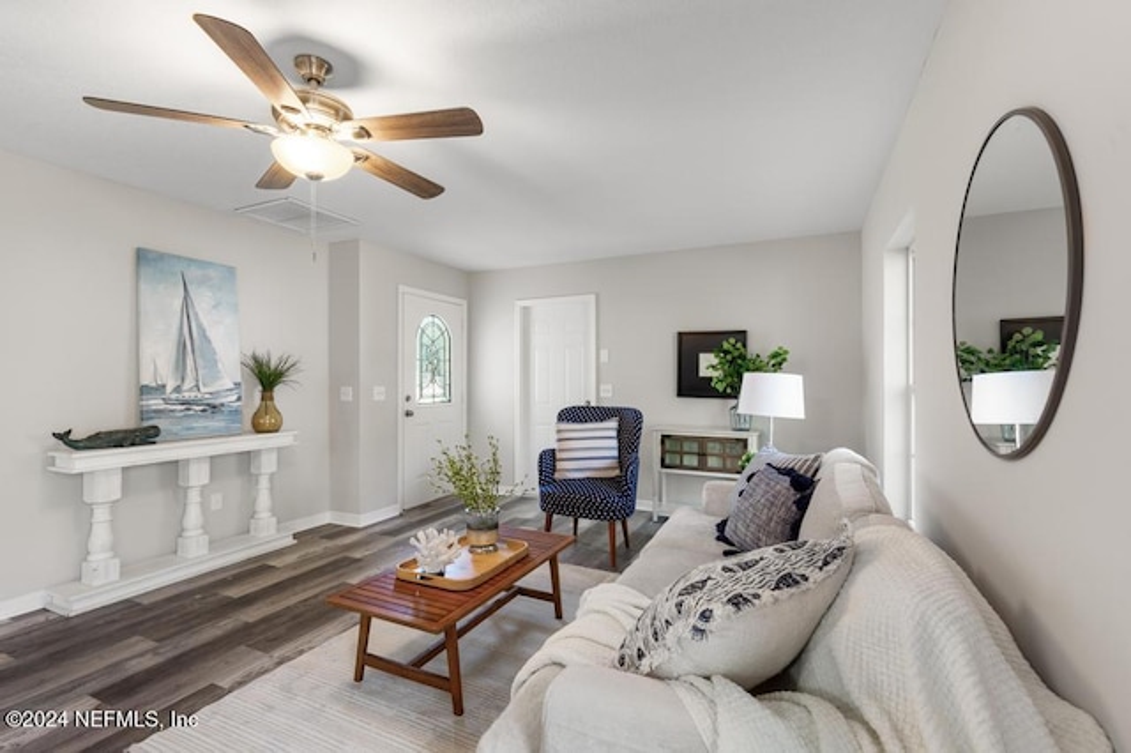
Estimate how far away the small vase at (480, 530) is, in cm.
241.0
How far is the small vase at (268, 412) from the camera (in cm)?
380.9
